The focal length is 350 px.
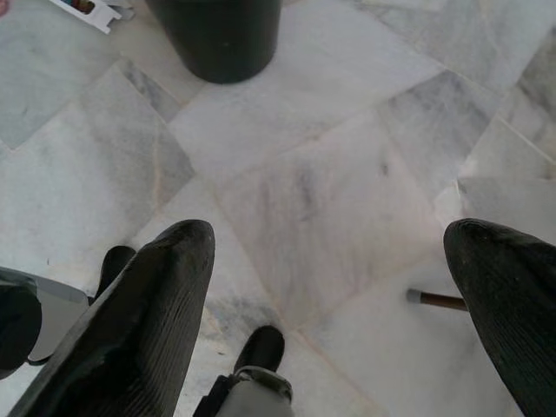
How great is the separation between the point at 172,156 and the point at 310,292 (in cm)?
39.1

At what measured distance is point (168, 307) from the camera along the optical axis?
0.066 metres

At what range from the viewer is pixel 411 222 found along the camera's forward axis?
28.17 inches

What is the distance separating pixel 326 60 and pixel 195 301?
779 mm

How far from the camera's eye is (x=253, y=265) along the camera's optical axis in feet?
2.265

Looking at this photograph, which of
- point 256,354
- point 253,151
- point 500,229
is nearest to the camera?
point 500,229

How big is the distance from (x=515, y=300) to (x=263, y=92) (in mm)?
738

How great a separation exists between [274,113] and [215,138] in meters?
0.134

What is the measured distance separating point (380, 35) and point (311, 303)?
0.602 metres

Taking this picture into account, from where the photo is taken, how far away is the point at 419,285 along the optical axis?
692mm

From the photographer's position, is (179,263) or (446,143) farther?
(446,143)

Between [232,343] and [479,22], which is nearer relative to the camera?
[232,343]

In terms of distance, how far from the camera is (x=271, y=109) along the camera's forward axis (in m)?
0.751

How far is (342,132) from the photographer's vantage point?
2.443 feet

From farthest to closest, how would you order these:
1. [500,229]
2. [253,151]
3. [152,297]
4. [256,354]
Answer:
1. [253,151]
2. [256,354]
3. [500,229]
4. [152,297]

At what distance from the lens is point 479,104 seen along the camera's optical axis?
0.762 m

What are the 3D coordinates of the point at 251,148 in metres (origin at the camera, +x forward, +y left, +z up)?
(0.734, 0.053, 0.110)

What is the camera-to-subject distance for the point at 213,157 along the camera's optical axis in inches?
28.76

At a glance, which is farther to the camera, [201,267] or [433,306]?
[433,306]

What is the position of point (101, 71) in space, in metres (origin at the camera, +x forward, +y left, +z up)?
(0.773, 0.384, 0.284)

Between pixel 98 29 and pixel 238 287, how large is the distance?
0.650 metres

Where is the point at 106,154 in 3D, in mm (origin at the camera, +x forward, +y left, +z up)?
(733, 354, 99)

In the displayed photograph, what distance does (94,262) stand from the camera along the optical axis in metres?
0.691
